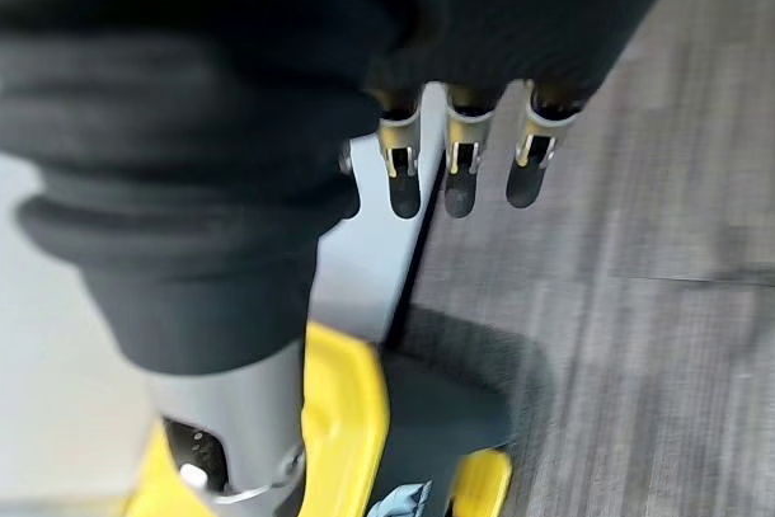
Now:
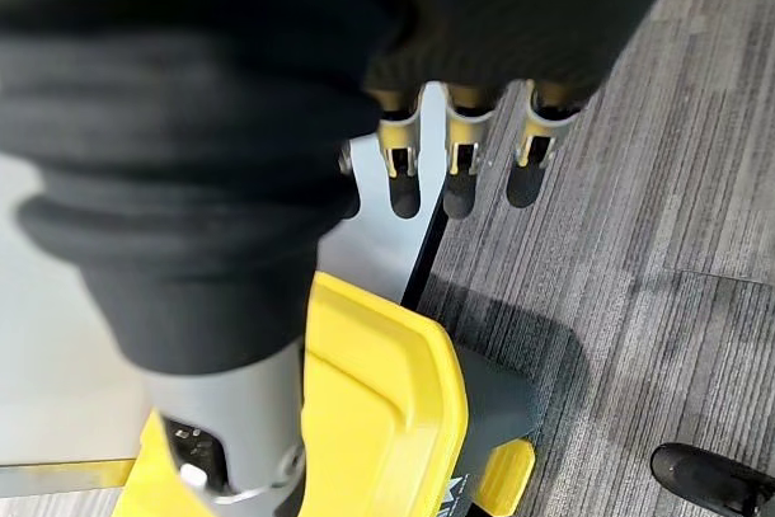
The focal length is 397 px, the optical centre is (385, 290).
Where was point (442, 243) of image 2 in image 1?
[420, 274]
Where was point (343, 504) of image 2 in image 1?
hidden
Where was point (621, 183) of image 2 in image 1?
[569, 203]
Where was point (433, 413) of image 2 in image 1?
[345, 413]
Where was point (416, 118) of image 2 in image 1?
on the gripper
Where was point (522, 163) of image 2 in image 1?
on the gripper
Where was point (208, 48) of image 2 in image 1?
on the gripper
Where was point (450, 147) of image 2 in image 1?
on the gripper
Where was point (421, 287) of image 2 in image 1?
[402, 314]
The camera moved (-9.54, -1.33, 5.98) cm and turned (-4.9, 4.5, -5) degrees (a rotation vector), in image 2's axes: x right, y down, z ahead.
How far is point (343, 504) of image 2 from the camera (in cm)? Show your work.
Same point in image 1: hidden, so can't triangulate
Estimated depth ≈ 26.9 cm
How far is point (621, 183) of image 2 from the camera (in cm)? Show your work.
Same point in image 1: (569, 203)
Lens distortion: small
Without the rotation = (569, 203) rotated by (4.9, -4.5, 5) degrees = (544, 185)
Shift in x = 544 − 621 = -77 px
Pixels from centre = 544 − 385 = 159 px
Depth = (focal length × move right − pixels from centre × move ahead) ÷ shift = (397 × (-9.54) − 159 × 5.98) ÷ (-77) = (-3787.38 − 950.82) ÷ (-77) = -4738.2 ÷ (-77) = 61.5 cm
